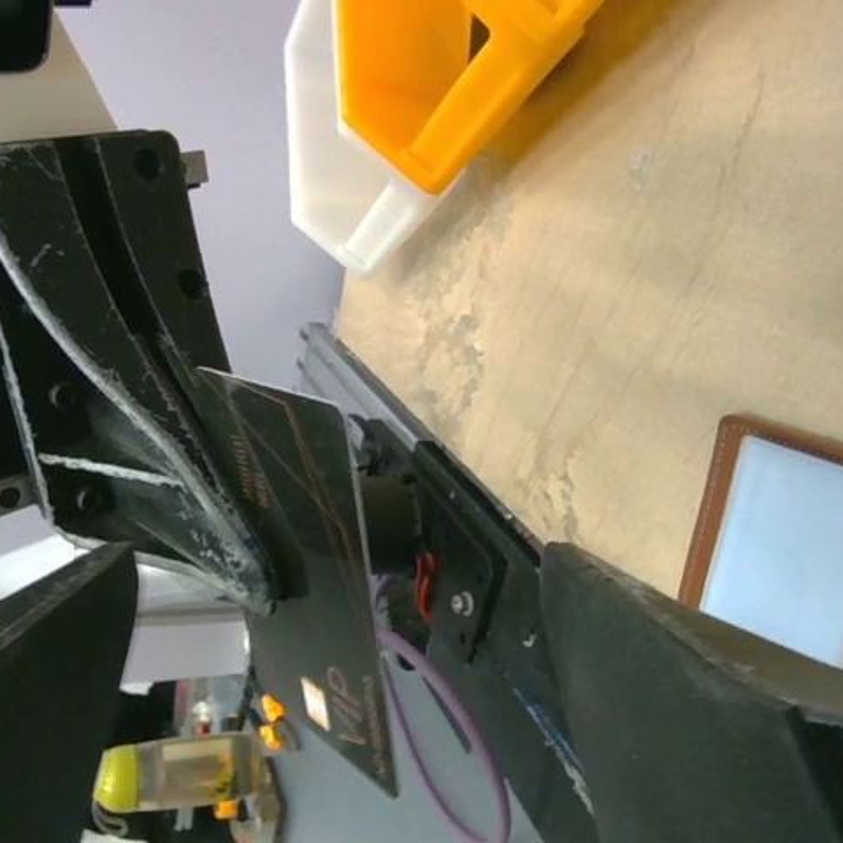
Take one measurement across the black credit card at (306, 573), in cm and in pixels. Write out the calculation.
Real span ≈ 8.4 cm
Edge pixels: (266, 387), (347, 760)
Span in the image = √((347 − 266)² + (760 − 387)²) = 382 px
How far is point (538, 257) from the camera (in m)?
0.39
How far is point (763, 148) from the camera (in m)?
0.26
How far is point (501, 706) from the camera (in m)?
0.40
